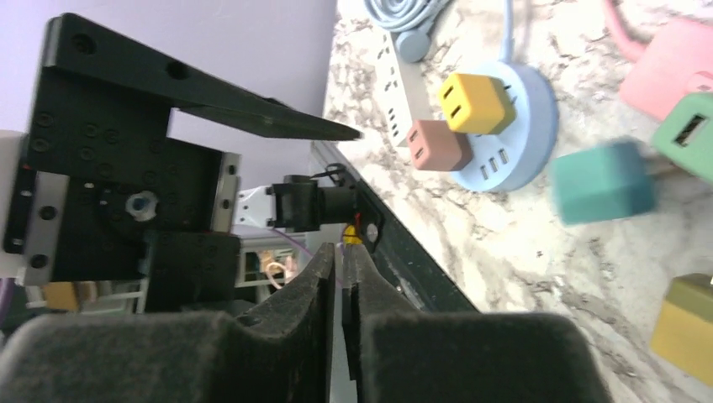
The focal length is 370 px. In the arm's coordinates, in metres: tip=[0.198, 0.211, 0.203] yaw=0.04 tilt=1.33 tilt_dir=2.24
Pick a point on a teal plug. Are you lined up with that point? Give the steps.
Teal plug: pixel (602, 180)
Where the gripper would land if lowered vertically: (631, 234)
Error right in the picture ≈ 0.014 m, after correcting for the viewing angle (in raw pixels, the point is left of the landing spot)
Error up in the picture ≈ 0.031 m
Picture right, in the arm's axes = (cos(yaw), sin(yaw)) = (cos(0.04), sin(0.04)) = (0.999, 0.040)
Picture up, in the arm's axes = (-sin(yaw), cos(yaw)) = (-0.040, 0.999)
Move = error right × picture right + error up × picture up = 0.014 × (0.999, 0.040) + 0.031 × (-0.040, 0.999) = (0.013, 0.032) m
New position = tip + move = (0.198, 0.211) + (0.013, 0.032) = (0.211, 0.243) m
Distance to move = √(0.013² + 0.032²) = 0.035 m
Lined up (within 0.02 m)? 0.035 ≥ 0.02, so no
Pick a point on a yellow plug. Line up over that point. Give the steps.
Yellow plug: pixel (476, 105)
Where the gripper would land if lowered vertically: (631, 234)
Error right in the picture ≈ -0.059 m
Error up in the picture ≈ 0.090 m
Picture right, in the arm's axes = (cos(yaw), sin(yaw)) = (cos(0.04), sin(0.04)) = (0.999, 0.040)
Picture up, in the arm's axes = (-sin(yaw), cos(yaw)) = (-0.040, 0.999)
Move = error right × picture right + error up × picture up = -0.059 × (0.999, 0.040) + 0.090 × (-0.040, 0.999) = (-0.063, 0.088) m
New position = tip + move = (0.198, 0.211) + (-0.063, 0.088) = (0.135, 0.299) m
Distance to move = √((-0.063)² + 0.088²) = 0.108 m
Lined up before moving (within 0.02 m)? 0.108 ≥ 0.02, so no
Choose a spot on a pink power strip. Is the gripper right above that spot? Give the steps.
Pink power strip: pixel (672, 71)
Where the gripper would land if lowered vertically: (631, 234)
Error right in the picture ≈ 0.038 m
Error up in the picture ≈ 0.085 m
Picture right, in the arm's axes = (cos(yaw), sin(yaw)) = (cos(0.04), sin(0.04)) = (0.999, 0.040)
Picture up, in the arm's axes = (-sin(yaw), cos(yaw)) = (-0.040, 0.999)
Move = error right × picture right + error up × picture up = 0.038 × (0.999, 0.040) + 0.085 × (-0.040, 0.999) = (0.035, 0.086) m
New position = tip + move = (0.198, 0.211) + (0.035, 0.086) = (0.233, 0.297) m
Distance to move = √(0.035² + 0.086²) = 0.093 m
Lined up (within 0.02 m)? 0.093 ≥ 0.02, so no
